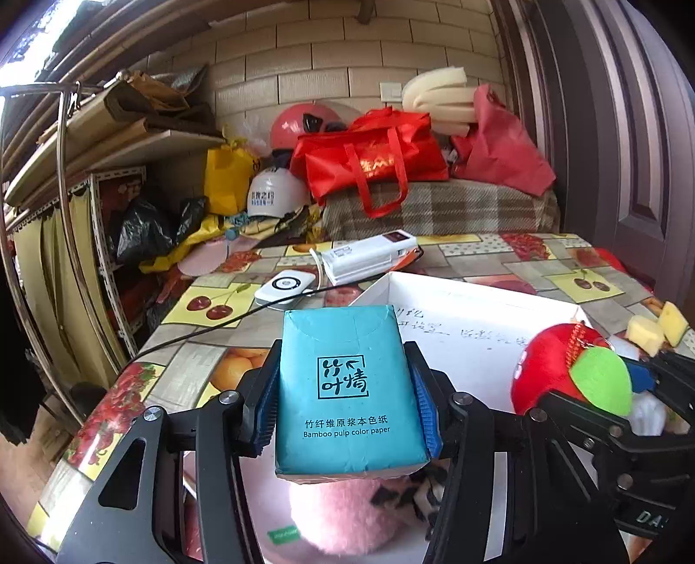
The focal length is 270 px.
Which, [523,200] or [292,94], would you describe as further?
[292,94]

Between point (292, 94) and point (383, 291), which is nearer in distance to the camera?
point (383, 291)

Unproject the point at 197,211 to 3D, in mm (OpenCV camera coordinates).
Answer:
(-462, -229, 735)

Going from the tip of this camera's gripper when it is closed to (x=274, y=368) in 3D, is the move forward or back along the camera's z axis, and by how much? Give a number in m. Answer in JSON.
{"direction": "back", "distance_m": 0.039}

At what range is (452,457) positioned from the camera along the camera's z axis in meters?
0.061

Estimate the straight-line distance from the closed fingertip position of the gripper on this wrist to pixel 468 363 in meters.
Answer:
0.150

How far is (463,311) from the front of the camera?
0.941ft

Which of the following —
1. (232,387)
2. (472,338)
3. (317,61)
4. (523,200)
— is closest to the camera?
(232,387)

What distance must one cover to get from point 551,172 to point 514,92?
430 millimetres

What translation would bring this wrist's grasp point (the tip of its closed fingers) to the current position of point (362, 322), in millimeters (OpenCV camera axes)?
(8, -19, -24)

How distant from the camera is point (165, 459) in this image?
50mm

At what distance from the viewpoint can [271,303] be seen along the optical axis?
311 millimetres

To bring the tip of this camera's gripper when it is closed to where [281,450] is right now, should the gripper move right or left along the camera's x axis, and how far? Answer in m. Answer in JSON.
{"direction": "left", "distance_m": 0.019}

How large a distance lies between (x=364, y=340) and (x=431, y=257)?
404mm

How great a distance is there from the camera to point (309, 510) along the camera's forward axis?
8.8cm

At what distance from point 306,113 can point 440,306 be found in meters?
0.692

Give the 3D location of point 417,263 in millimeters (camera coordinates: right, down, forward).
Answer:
(128, -36, 453)

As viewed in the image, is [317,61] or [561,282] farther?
[317,61]

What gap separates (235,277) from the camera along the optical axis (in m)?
0.425

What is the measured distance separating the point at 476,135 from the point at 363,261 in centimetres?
57.4

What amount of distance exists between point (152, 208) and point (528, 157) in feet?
3.794

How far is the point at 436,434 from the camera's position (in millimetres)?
66

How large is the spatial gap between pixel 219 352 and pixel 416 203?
593 millimetres

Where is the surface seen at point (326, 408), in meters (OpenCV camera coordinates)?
(-0.005, 0.040, 0.080)

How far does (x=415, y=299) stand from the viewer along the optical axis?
315 millimetres

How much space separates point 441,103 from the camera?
0.613m

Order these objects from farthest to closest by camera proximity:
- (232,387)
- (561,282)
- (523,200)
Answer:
1. (523,200)
2. (561,282)
3. (232,387)
